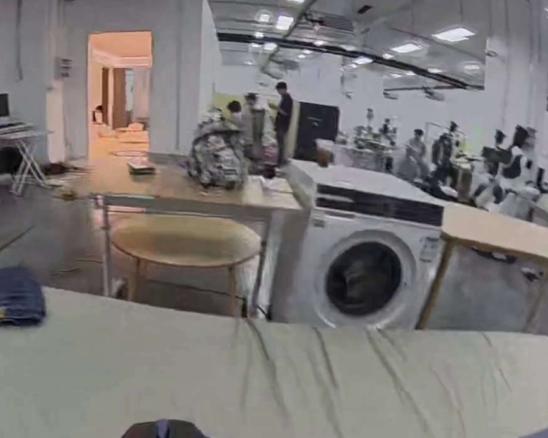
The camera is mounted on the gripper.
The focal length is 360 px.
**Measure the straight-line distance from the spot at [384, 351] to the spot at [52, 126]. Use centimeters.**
593.0

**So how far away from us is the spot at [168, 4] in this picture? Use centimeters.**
528.9

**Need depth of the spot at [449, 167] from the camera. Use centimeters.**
646.2

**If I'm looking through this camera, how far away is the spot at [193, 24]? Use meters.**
5.487

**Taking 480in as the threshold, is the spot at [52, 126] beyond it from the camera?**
No

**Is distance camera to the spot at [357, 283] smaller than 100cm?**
No

